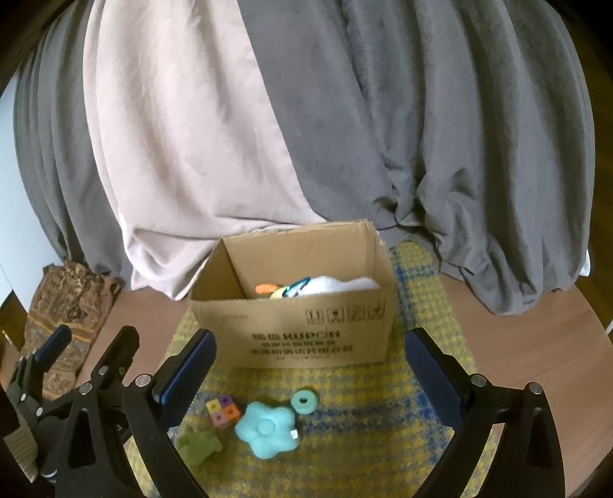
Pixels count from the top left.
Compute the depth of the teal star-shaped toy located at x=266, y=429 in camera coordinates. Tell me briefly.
In camera coordinates, the teal star-shaped toy located at x=266, y=429 has a depth of 22.8 centimeters.
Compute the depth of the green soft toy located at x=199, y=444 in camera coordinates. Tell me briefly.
In camera coordinates, the green soft toy located at x=199, y=444 has a depth of 19.8 centimeters.
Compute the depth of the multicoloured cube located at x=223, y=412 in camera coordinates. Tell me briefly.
In camera coordinates, the multicoloured cube located at x=223, y=412 has a depth of 25.5 centimeters.
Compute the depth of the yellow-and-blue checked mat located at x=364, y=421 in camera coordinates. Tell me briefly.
In camera coordinates, the yellow-and-blue checked mat located at x=364, y=421 has a depth of 24.2 centimeters.
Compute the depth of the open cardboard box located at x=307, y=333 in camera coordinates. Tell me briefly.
In camera coordinates, the open cardboard box located at x=307, y=333 has a depth of 26.5 centimeters.
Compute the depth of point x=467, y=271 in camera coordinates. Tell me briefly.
In camera coordinates, point x=467, y=271 has a depth of 39.2 centimeters.
